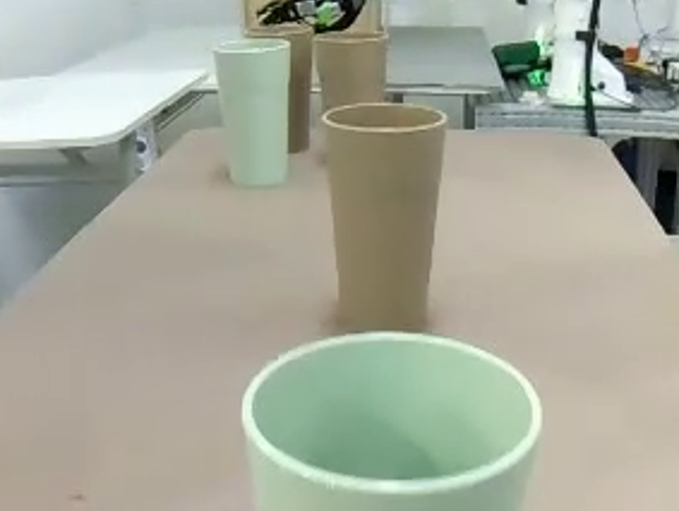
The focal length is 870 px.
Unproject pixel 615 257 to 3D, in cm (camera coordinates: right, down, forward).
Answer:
(25.7, -0.1, 78.4)

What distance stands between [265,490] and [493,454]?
0.269ft

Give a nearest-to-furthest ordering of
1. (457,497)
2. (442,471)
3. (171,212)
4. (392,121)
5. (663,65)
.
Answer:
1. (457,497)
2. (442,471)
3. (392,121)
4. (171,212)
5. (663,65)

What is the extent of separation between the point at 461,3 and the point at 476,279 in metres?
3.043

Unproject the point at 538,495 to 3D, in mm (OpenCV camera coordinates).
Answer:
(113, 131, 463)

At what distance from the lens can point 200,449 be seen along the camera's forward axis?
50.8 cm

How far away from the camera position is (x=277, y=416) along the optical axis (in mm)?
274

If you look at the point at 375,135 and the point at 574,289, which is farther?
the point at 574,289

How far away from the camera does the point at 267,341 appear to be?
63.8cm

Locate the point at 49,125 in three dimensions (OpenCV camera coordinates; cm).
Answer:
(-47.4, -22.1, 137.5)

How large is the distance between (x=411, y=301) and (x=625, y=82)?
1.768 metres

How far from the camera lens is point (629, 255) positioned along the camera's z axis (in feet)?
2.597

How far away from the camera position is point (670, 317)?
0.669m

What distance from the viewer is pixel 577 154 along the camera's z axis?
112.2cm

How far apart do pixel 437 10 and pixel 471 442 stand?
3487mm

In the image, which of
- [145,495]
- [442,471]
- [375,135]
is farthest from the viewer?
[375,135]

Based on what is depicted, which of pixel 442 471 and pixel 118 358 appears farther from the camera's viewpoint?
pixel 118 358

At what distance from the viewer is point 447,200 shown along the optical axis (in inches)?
36.91

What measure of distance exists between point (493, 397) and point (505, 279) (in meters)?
0.478

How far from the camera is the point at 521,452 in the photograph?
0.751 feet

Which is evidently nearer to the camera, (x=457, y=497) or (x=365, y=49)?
(x=457, y=497)

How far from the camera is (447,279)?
739 mm

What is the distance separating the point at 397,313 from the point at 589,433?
176 millimetres
